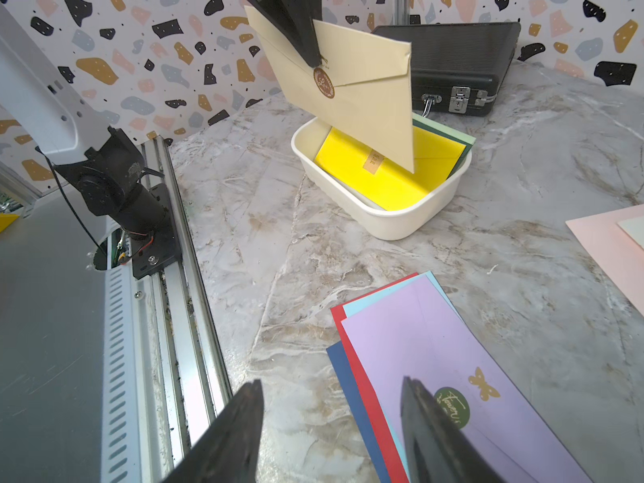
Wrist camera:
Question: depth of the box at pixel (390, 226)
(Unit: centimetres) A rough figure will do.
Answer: 31 cm.

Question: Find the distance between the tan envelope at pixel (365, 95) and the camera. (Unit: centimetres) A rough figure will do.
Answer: 23 cm.

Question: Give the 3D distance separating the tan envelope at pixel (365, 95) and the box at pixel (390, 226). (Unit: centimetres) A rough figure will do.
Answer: 14 cm.

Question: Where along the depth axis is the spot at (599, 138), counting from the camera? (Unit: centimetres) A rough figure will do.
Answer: 37 cm.

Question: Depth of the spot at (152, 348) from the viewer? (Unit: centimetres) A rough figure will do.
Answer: 34 cm.

